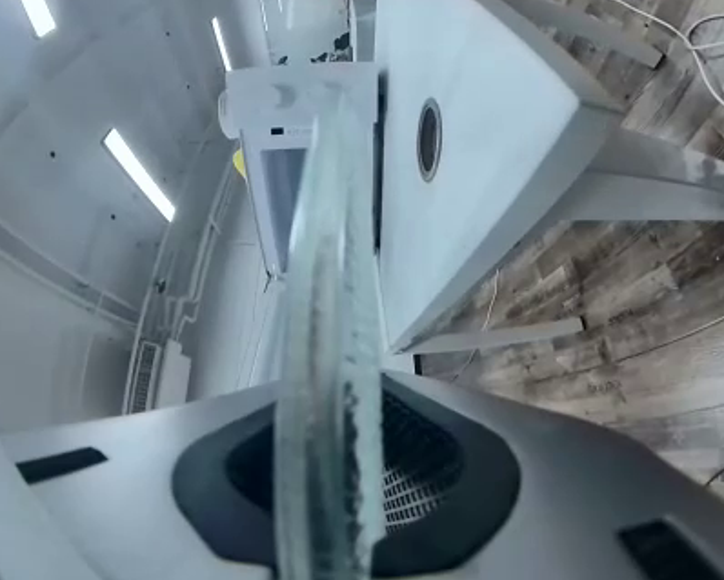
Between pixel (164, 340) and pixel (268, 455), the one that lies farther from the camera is pixel (164, 340).
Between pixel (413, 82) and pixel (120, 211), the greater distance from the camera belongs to pixel (120, 211).
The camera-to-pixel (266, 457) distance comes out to 7 cm.
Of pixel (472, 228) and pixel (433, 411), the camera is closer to pixel (433, 411).
